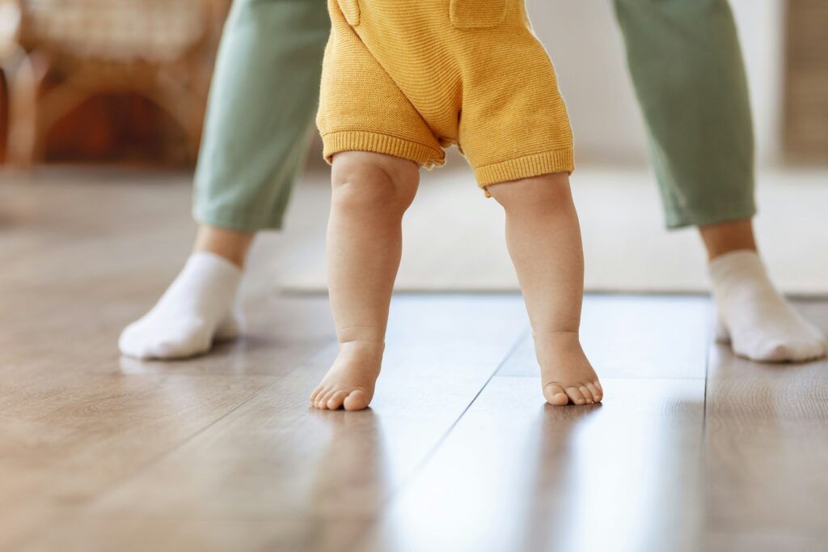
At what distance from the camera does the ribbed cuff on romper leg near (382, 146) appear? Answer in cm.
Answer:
around 151.7 cm
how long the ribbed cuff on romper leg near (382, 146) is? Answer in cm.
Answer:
around 10.8 cm
